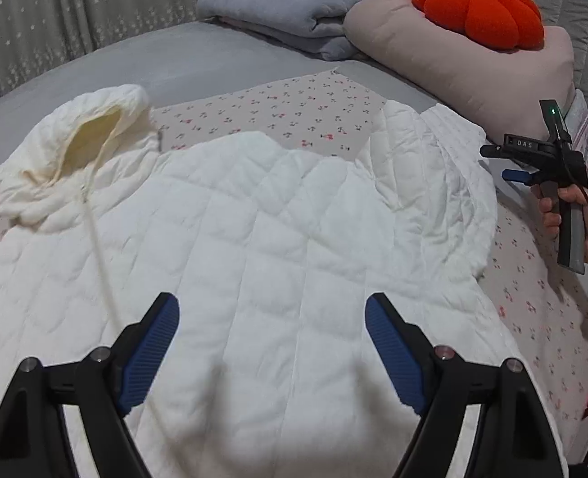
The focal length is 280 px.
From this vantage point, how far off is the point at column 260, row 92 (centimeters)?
Estimated at 42.8 cm.
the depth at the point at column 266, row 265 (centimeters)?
19.2 cm.
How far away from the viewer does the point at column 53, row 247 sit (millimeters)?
I'd estimate 198 mm.
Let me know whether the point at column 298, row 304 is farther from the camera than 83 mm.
Yep
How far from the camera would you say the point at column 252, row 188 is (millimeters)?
Approximately 233 mm.
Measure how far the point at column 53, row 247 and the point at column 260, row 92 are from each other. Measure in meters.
Somewhere around 0.395 m.
